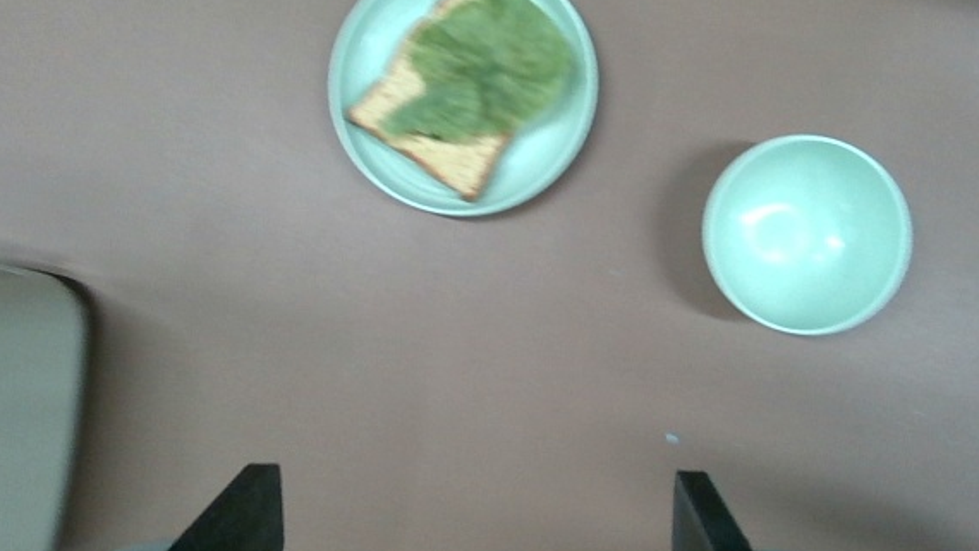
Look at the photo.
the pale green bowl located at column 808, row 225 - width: 13.8 cm
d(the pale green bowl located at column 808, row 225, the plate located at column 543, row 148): 20.6 cm
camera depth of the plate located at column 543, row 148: 51.2 cm
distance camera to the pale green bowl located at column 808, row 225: 49.4 cm
